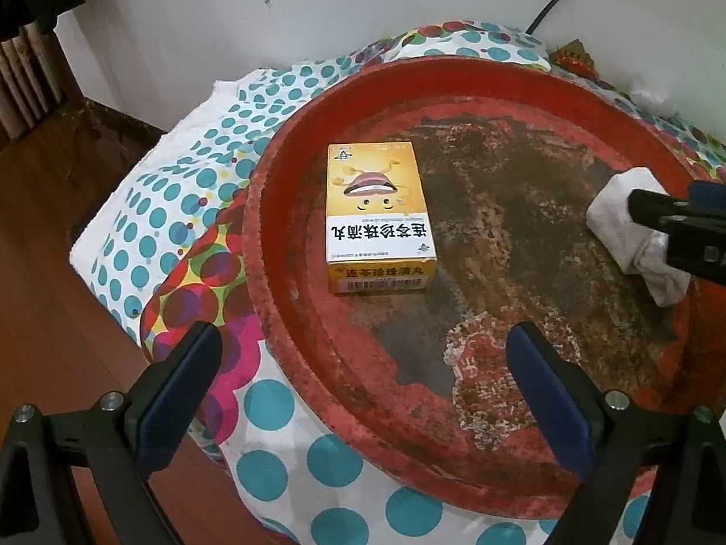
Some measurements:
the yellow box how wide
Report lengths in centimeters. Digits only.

5.0

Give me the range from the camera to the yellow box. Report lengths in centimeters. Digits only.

16.8

